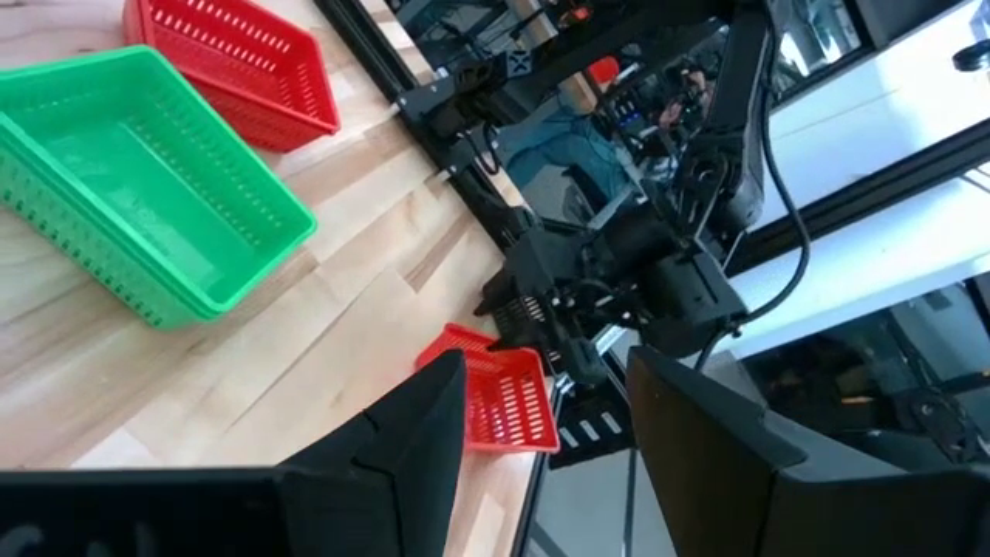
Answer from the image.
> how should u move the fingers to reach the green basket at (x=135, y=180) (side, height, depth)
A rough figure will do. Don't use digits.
twenty-six centimetres to the left, one centimetre up, twenty-four centimetres forward
